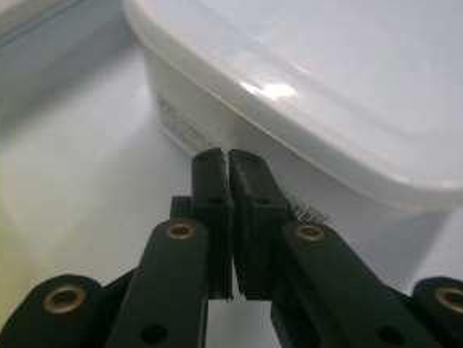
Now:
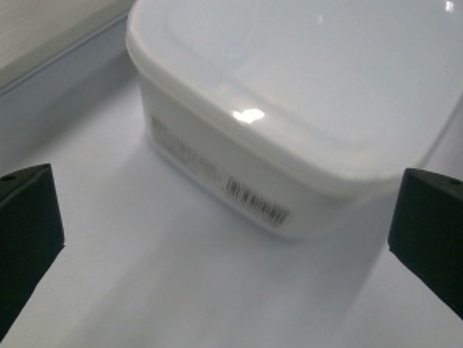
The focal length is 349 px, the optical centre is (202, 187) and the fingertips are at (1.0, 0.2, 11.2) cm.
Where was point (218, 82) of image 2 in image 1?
[239, 49]
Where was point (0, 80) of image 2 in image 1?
out of view
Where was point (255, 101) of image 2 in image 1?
[283, 74]
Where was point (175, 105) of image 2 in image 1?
[181, 82]
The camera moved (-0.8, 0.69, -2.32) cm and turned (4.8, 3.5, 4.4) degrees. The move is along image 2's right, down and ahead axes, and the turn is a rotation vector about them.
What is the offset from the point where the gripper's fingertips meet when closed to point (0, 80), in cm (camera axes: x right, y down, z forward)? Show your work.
Match in image 1: out of view, so can't triangulate
Depth by eye ≈ 17.2 cm
Right of the camera = (x - centre x) * depth / focal length = (0 - 202) * 17.2 / 349 = -10.0 cm
Down from the camera = (y - centre y) * depth / focal length = (80 - 187) * 17.2 / 349 = -5.3 cm
From the fingertips = (right, down, depth) - fingertips = (-10.0, -5.3, 17.2) - (1.0, 0.2, 11.2) = (-11.0, -5.5, 6.0) cm
Would the fingertips close on that exact spot? no
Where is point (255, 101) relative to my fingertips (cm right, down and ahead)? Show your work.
Match in image 1: (283, 74)
Lens distortion: small
Without the rotation = (283, 74) rotated by (-4.8, -3.5, -4.4) degrees = (252, 102)
Disparity in x = 252 - 255 = -3 px, too small to triangulate
Depth by eye ≈ 11.0 cm
Right of the camera = (x - centre x) * depth / focal length = (255 - 202) * 11.0 / 349 = 1.7 cm
Down from the camera = (y - centre y) * depth / focal length = (101 - 187) * 11.0 / 349 = -2.7 cm
From the fingertips = (right, down, depth) - fingertips = (1.7, -2.7, 11.0) - (1.0, 0.2, 11.2) = (0.7, -2.9, -0.2) cm
Would the fingertips close on that exact spot? no
